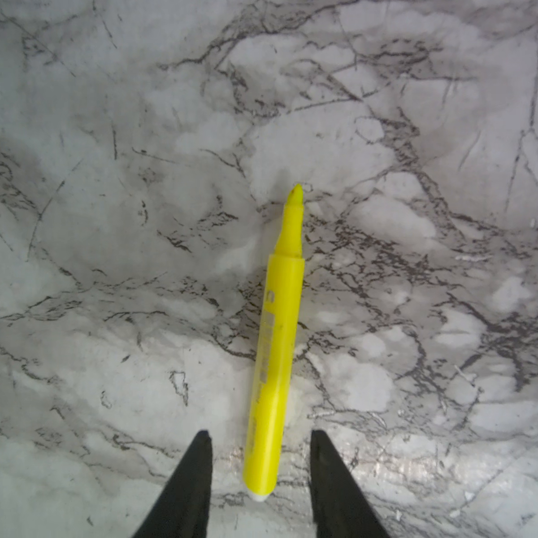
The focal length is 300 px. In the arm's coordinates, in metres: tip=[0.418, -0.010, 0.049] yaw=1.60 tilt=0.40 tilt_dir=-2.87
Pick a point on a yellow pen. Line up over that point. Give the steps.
Yellow pen: at (275, 355)
Where the gripper would land: (264, 403)
Offset right in the image: about 0.005 m
Offset up in the image: about 0.019 m
Image right, in the arm's axes = (cos(yaw), sin(yaw)) = (cos(1.60), sin(1.60)) = (-0.029, 1.000)
Image up, in the arm's axes = (-sin(yaw), cos(yaw)) = (-1.000, -0.029)
Move = offset right * image right + offset up * image up = 0.005 * (-0.029, 1.000) + 0.019 * (-1.000, -0.029) = (-0.019, 0.004) m
New position = tip + move = (0.418, -0.010) + (-0.019, 0.004) = (0.399, -0.006) m
Distance to move = sqrt((-0.019)^2 + 0.004^2) = 0.019 m
Lined up to begin with (within 0.02 m)? 0.019 < 0.02, so yes
